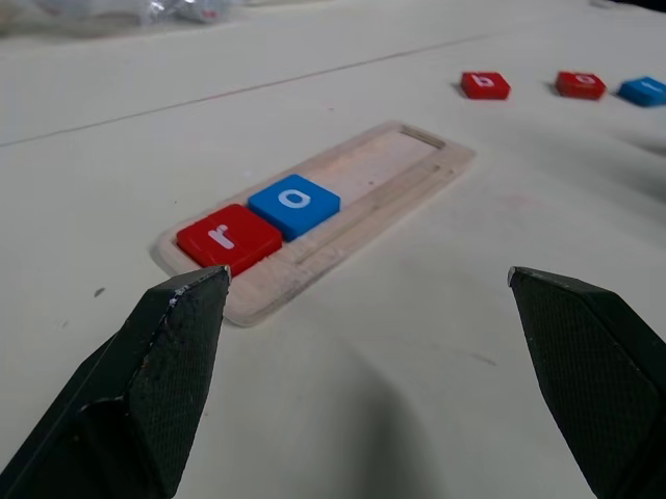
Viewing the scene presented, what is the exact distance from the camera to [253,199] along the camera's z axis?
18.6 centimetres

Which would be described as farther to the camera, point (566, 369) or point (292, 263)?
point (292, 263)

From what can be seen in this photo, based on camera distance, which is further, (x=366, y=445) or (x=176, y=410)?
(x=366, y=445)

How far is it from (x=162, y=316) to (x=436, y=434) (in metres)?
0.09

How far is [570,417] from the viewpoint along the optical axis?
78 mm

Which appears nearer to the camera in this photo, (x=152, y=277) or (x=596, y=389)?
(x=596, y=389)

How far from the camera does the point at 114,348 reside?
6.3 centimetres

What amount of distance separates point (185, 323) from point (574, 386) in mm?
73

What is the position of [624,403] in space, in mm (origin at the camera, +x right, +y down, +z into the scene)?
(45, 25, 63)

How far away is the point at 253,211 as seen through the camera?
0.19 metres

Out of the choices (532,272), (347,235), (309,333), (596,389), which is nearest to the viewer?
(596,389)

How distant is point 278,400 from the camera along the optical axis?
12.9 centimetres

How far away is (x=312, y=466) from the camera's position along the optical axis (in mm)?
115

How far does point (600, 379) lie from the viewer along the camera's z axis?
0.07 meters

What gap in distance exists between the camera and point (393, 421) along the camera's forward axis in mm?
126

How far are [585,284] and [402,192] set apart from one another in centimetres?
14.3

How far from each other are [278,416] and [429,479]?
0.05 metres

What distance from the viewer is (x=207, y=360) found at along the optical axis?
8.8cm

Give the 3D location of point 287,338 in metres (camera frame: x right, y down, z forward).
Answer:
(-0.018, 0.033, 0.148)

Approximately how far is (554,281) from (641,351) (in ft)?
0.08

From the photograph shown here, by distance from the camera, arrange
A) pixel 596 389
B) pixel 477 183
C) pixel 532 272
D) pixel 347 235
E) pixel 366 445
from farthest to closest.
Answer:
pixel 477 183
pixel 347 235
pixel 366 445
pixel 532 272
pixel 596 389

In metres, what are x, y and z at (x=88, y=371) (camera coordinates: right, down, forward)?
(-0.037, 0.019, 0.061)
